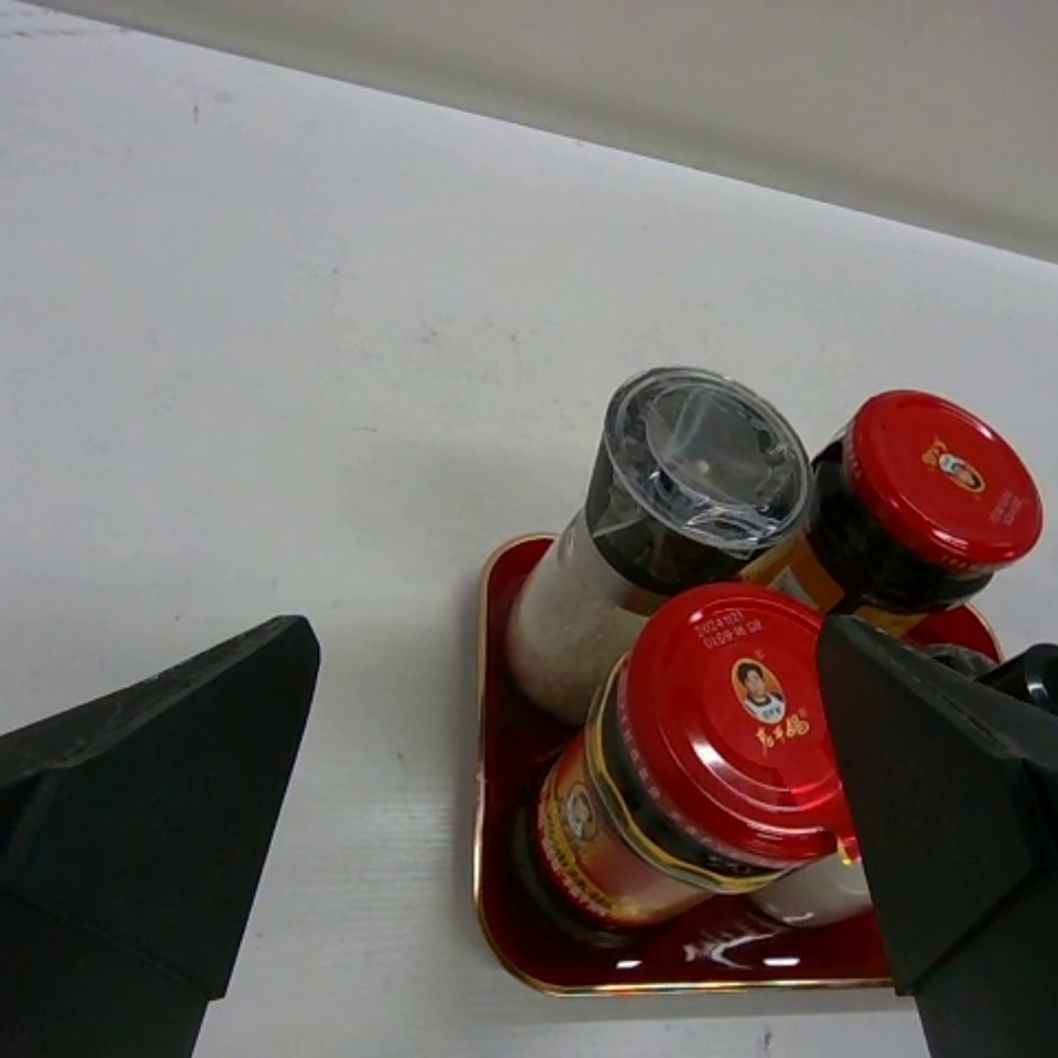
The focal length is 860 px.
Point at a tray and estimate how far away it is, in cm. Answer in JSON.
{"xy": [721, 946], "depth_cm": 28.6}
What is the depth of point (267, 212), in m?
0.434
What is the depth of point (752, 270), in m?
0.539
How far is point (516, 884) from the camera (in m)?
0.272
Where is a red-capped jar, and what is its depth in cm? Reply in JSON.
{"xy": [697, 787], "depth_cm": 17.4}
